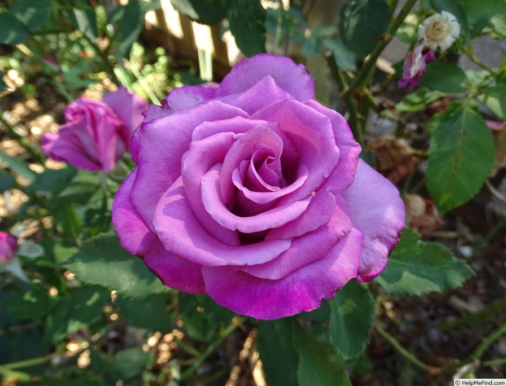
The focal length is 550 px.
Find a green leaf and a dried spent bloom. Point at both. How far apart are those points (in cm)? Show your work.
Green leaf: pixel (458, 156), depth ≈ 27.8 cm
Dried spent bloom: pixel (415, 65), depth ≈ 26.9 cm
Gap in the image plane ≈ 5.0 cm
Depth gap = 27.8 - 26.9 = 0.9 cm
Total distance = √(gap in the image plane² + depth gap²) = √(5.0² + 0.9²) = 5.1 cm
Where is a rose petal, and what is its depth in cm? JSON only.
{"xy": [288, 286], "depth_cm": 19.3}
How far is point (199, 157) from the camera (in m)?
0.196
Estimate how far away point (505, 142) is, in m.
0.363
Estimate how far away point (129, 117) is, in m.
0.305
